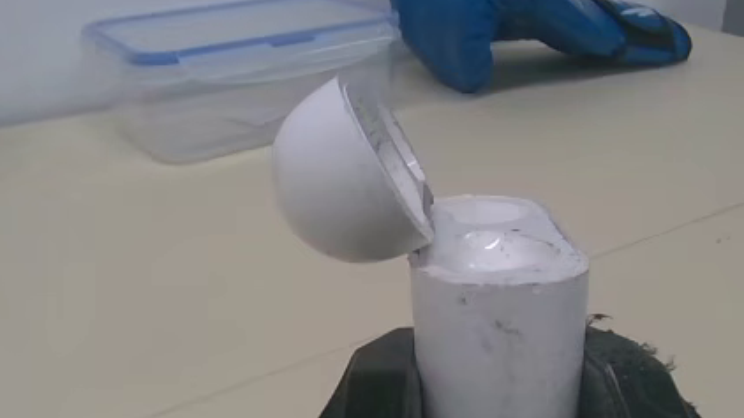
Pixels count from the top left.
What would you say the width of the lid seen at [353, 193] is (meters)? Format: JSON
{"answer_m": 0.017}
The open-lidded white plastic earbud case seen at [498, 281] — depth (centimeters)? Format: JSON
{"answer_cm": 7.3}
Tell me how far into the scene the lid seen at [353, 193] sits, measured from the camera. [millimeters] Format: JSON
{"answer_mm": 73}
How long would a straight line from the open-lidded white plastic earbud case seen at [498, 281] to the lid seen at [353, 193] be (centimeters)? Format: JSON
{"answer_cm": 1.8}
